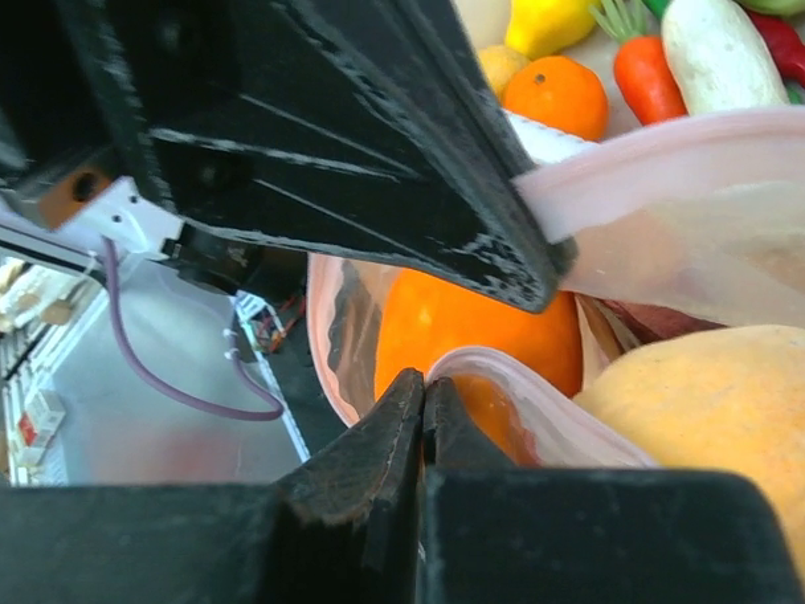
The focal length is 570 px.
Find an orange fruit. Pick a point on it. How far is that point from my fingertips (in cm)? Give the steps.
Where the fingertips would meet: pixel (427, 383), depth: about 14.9 cm
Orange fruit: pixel (555, 93), depth: about 37.8 cm
Ahead = object depth - fingertip depth = 37.8 - 14.9 = 22.9 cm
Right of the fingertips: about 7.6 cm
Down from the fingertips: about -16.6 cm
Total distance = sqrt(ahead^2 + right^2 + down^2) = sqrt(22.9^2 + 7.6^2 + (-16.6)^2) = 29.3 cm
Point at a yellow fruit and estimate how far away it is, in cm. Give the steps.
Pixel: (555, 33)
Edges: (507, 29), (592, 29)
Size in pixels = 592 - 507 = 85 px
True size: about 6.6 cm
Depth = focal length * true size / size in pixels = 570 * 6.6 / 85 = 44.3 cm
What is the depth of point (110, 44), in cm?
8.3
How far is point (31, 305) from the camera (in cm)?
80.9
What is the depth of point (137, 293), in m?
0.742
